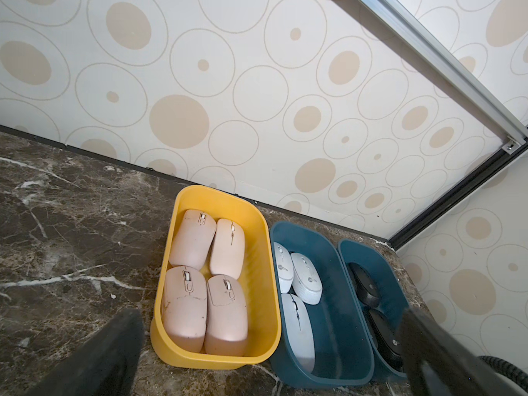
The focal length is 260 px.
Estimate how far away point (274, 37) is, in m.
0.420
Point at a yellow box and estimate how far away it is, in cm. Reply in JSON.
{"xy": [217, 203], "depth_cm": 46.7}
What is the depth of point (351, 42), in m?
0.447
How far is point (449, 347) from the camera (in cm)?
7.3
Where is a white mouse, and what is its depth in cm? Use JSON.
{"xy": [307, 281], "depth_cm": 47.1}
